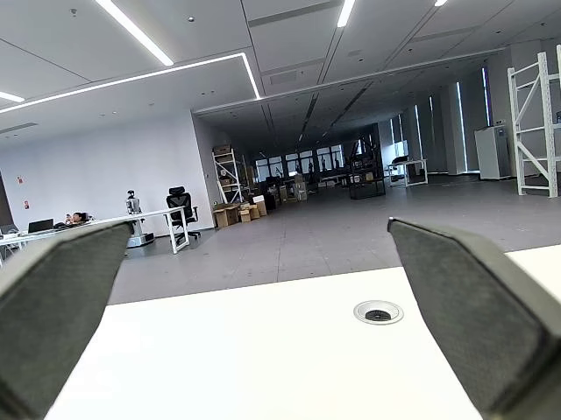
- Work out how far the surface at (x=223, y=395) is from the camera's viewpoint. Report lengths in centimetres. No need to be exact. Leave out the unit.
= 27
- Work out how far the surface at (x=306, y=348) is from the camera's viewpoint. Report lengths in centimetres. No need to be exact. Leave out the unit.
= 33
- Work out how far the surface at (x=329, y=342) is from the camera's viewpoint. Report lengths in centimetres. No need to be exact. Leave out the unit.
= 33
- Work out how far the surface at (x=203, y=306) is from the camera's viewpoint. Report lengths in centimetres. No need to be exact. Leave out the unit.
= 52
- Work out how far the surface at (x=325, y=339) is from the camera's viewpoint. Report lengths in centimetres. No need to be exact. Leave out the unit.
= 34
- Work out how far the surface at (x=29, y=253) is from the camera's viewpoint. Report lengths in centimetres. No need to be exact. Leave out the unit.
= 6
